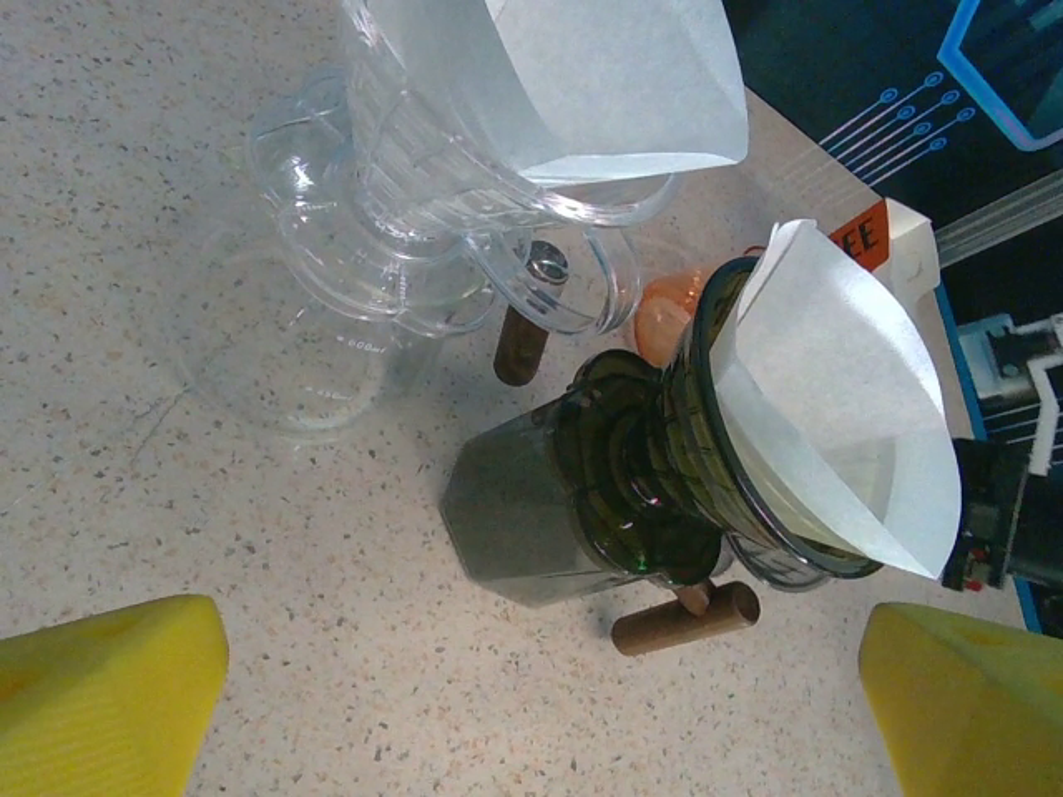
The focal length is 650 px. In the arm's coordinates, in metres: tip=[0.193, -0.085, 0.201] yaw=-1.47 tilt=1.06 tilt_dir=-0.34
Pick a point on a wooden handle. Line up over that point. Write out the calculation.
Wooden handle: at (661, 626)
Spot straight below the gripper: (220, 668)
Offset right in the picture ≈ 0.178 m
Offset up in the picture ≈ 0.023 m
Picture right, in the arm's axes = (cos(yaw), sin(yaw)) = (cos(-1.47), sin(-1.47)) = (0.101, -0.995)
Picture up, in the arm's axes = (-sin(yaw), cos(yaw)) = (0.995, 0.101)
Move = offset right × picture right + offset up × picture up = 0.178 × (0.101, -0.995) + 0.023 × (0.995, 0.101) = (0.041, -0.175) m
Goal = tip + move = (0.193, -0.085) + (0.041, -0.175) = (0.234, -0.260) m
Distance to move = √(0.041² + (-0.175)²) = 0.180 m
Lined up to begin with (within 0.02 m)? 0.180 ≥ 0.02, so no
